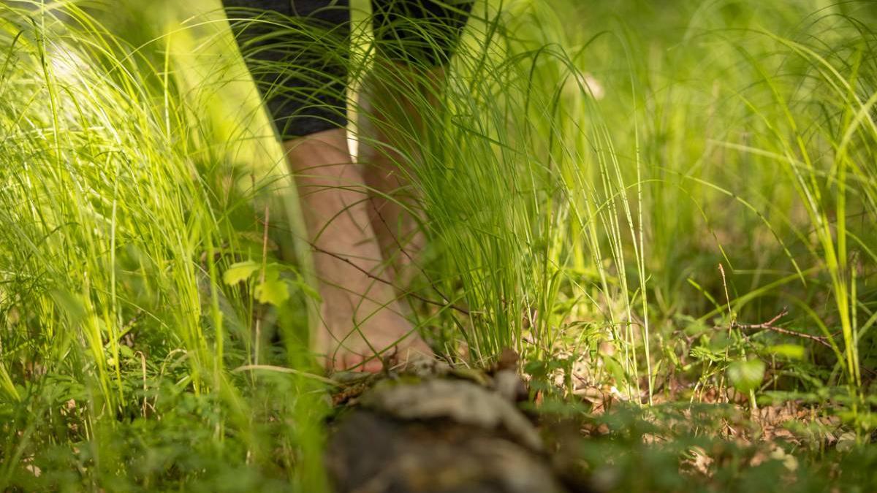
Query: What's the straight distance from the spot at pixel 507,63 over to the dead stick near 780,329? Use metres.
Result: 0.40 m.
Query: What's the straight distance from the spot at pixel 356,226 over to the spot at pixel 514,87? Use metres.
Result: 0.26 m.
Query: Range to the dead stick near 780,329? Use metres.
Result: 1.26 m.
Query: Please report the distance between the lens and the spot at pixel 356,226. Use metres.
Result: 1.44 m.
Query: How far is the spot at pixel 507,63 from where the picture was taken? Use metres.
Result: 1.33 m.
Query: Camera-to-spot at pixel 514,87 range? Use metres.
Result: 1.33 m.
